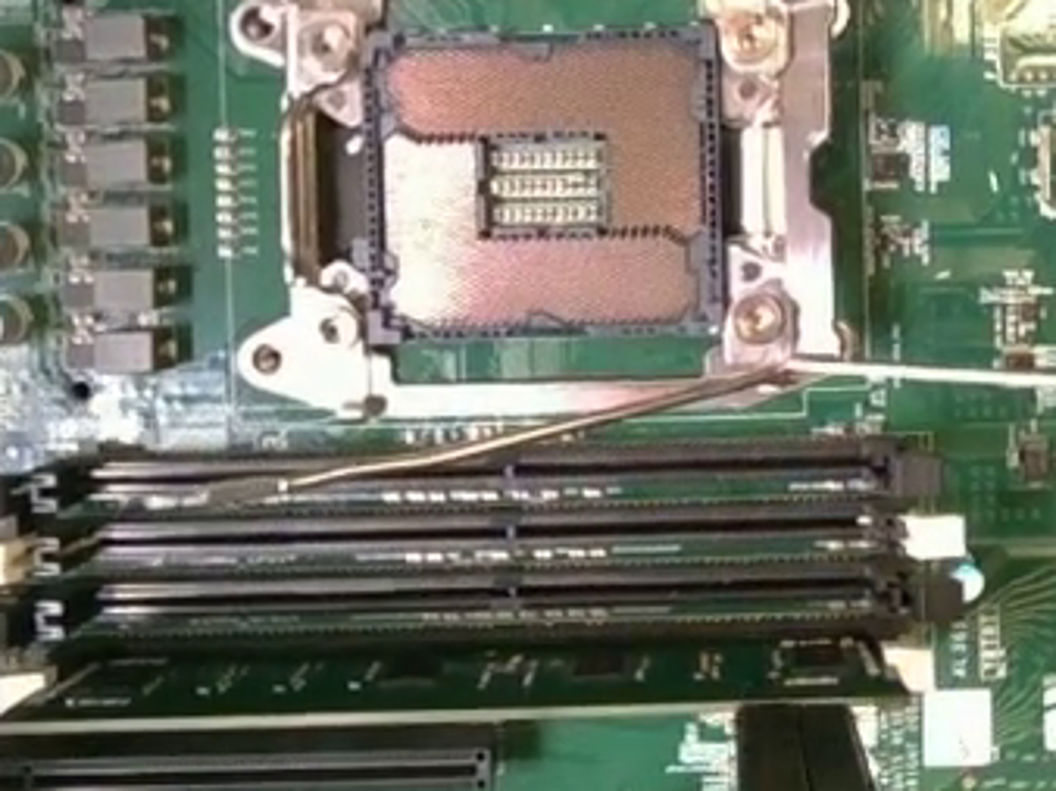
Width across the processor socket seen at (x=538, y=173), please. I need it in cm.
5.8 centimeters
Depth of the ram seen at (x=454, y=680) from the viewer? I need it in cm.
19.0 centimeters
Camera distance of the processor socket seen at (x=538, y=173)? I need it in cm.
20.7 centimeters
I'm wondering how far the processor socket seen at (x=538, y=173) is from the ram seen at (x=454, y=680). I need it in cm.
8.2 centimeters
